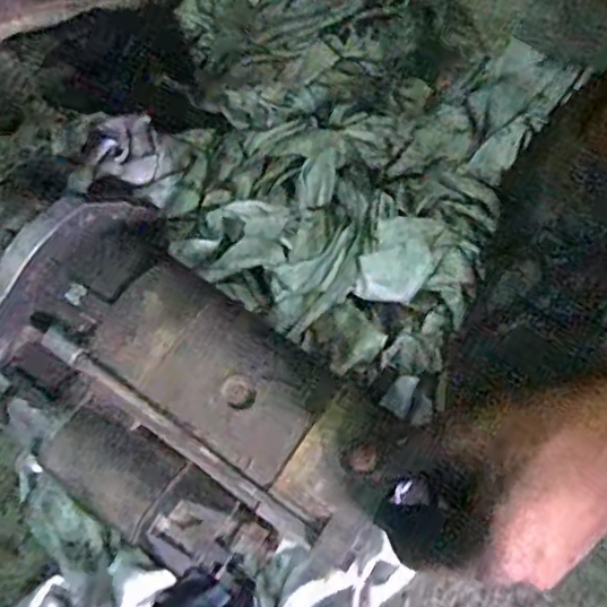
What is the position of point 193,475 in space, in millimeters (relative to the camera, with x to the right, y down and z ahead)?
(-62, 97, 382)

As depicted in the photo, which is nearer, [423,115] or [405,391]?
[405,391]

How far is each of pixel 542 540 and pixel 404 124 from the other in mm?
327

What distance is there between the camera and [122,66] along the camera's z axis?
0.552 metres

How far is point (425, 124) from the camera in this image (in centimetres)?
50.8

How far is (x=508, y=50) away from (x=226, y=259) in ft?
0.985

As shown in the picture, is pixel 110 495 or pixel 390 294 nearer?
pixel 110 495

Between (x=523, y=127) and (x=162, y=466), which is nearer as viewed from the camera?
(x=162, y=466)

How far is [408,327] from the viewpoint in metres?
0.453

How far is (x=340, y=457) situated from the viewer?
346 mm

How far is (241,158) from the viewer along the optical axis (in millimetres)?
511

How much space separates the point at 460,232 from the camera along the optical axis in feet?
1.450

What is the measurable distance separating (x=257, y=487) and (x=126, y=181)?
0.774 feet

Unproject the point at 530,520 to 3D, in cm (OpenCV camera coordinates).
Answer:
(9.2, 8.7, 27.2)

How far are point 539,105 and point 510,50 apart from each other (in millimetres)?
56

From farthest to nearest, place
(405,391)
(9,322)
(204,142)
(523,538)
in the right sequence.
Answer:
(204,142) → (405,391) → (9,322) → (523,538)

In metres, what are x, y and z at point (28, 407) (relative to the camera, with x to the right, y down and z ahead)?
(-0.157, 0.059, 0.383)

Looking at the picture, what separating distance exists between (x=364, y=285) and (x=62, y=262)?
189mm

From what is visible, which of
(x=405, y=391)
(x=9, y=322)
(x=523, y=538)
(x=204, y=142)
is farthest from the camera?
(x=204, y=142)

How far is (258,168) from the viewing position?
19.06 inches

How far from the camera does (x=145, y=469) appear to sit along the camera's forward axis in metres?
0.377

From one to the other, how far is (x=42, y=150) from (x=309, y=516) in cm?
36.1

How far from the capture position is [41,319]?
38.0cm
